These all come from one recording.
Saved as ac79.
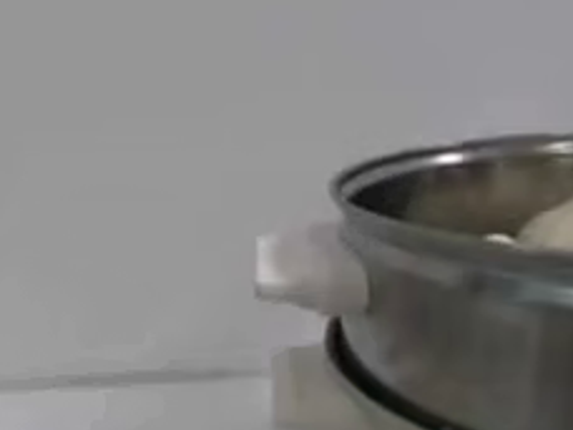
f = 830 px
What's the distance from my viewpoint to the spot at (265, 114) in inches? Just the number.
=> 27.4
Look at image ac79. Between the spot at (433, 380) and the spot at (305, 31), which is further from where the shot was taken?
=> spot at (305, 31)
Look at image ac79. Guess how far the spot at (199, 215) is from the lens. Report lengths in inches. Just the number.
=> 27.8
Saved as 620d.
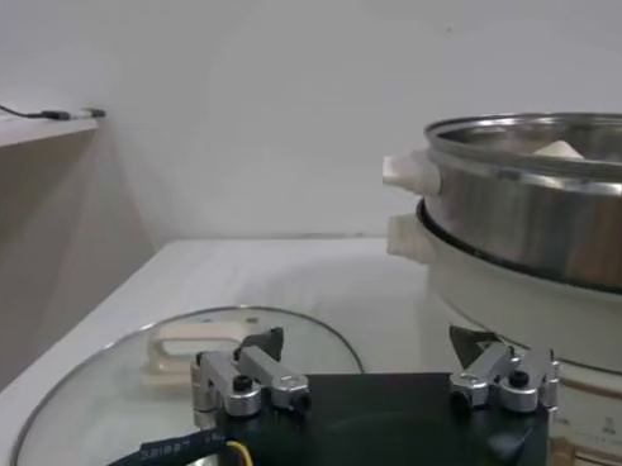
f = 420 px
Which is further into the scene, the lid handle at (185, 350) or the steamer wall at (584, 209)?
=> lid handle
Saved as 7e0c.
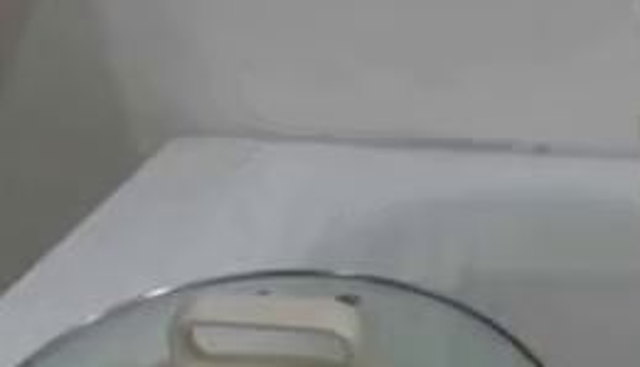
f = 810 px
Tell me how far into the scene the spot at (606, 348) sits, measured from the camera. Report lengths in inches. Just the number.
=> 17.2
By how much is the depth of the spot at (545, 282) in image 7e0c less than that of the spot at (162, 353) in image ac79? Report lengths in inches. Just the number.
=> 8.7
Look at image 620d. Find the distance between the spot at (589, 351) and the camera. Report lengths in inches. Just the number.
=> 9.4
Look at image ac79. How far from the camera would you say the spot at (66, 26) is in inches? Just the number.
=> 26.4
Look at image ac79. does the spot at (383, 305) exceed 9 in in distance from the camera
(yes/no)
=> Yes.
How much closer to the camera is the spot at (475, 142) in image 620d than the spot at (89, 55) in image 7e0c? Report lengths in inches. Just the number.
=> 15.0
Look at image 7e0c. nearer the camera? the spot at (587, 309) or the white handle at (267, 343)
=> white handle at (267, 343)
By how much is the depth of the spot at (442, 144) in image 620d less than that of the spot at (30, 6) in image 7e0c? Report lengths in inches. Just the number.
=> 18.8
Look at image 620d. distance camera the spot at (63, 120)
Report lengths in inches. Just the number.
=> 26.0
